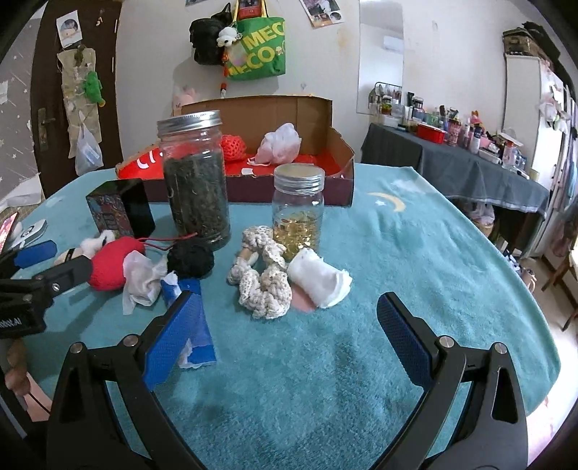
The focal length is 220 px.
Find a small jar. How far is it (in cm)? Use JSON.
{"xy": [298, 198], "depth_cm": 16.8}
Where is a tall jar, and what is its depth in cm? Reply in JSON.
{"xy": [193, 165], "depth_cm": 16.2}
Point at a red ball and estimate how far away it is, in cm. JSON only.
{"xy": [107, 276], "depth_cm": 13.5}
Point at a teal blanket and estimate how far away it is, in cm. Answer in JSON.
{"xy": [300, 391], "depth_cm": 10.1}
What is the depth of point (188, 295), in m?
0.098
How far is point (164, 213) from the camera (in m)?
0.266
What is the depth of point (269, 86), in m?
1.134
